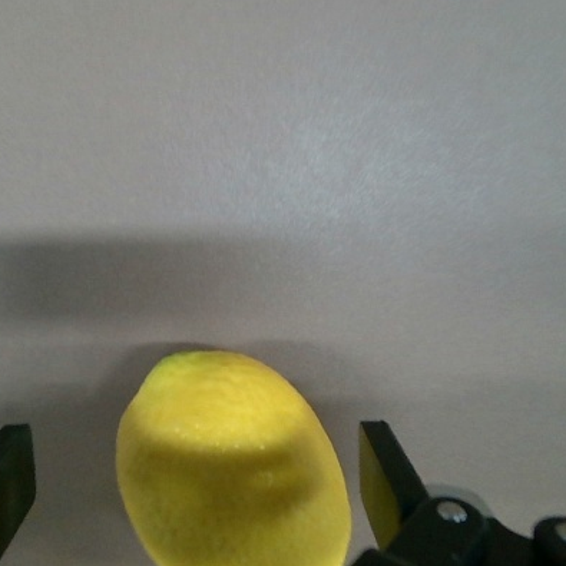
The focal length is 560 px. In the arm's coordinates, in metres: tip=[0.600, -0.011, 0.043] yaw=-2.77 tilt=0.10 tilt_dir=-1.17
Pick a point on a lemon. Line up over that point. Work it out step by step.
Lemon: pixel (228, 472)
Spot straight below the gripper: (197, 431)
Error right in the image ≈ 0.008 m
Error up in the image ≈ -0.009 m
Image right, in the arm's axes = (cos(yaw), sin(yaw)) = (cos(-2.77), sin(-2.77)) = (-0.932, -0.363)
Image up, in the arm's axes = (-sin(yaw), cos(yaw)) = (0.363, -0.932)
Move = error right × image right + error up × image up = 0.008 × (-0.932, -0.363) + (-0.009) × (0.363, -0.932) = (-0.011, 0.005) m
Goal = tip + move = (0.600, -0.011) + (-0.011, 0.005) = (0.589, -0.006) m
Length of the move = √((-0.011)² + 0.005²) = 0.012 m
Lined up before moving (within 0.02 m)? 0.012 < 0.02, so yes
